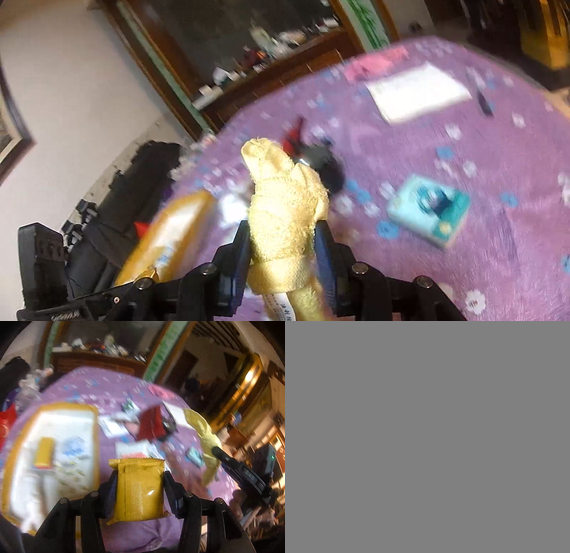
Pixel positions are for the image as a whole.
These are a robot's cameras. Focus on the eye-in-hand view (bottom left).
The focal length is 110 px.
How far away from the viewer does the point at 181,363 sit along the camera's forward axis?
338.7 cm

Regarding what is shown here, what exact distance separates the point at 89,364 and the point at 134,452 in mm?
1252

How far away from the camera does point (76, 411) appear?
257 millimetres

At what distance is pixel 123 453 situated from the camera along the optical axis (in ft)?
0.831

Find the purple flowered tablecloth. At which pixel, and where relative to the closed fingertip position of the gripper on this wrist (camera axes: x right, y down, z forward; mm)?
(110, 392), offset (-135, -265, 309)

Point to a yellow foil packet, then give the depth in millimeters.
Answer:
(141, 490), 99 millimeters

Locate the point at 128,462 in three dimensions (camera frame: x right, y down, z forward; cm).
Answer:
(-1.3, 2.0, 11.5)

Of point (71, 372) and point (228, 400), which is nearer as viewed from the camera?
point (71, 372)

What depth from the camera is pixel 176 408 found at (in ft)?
2.022

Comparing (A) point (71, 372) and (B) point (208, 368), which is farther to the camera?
(B) point (208, 368)

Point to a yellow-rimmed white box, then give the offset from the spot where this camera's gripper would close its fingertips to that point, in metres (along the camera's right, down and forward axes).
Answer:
[53, 417], offset (-0.249, -0.111, 0.102)

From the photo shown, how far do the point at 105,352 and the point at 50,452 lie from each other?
4.118 ft

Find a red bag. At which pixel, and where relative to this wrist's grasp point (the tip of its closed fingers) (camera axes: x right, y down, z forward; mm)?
(151,426), offset (30, -83, 165)

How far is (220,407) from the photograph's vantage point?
1737 millimetres

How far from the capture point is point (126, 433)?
31.2 cm

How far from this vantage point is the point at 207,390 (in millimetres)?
2819

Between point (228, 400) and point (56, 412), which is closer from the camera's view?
point (56, 412)

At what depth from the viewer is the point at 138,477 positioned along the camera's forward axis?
10.6cm

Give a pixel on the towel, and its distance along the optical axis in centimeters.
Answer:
[204, 435], 20.5 centimeters

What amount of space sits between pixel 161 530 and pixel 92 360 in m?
1.417

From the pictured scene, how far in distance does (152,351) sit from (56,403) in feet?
4.148

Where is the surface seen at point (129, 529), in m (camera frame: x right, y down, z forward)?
(-0.019, 0.152, 0.150)
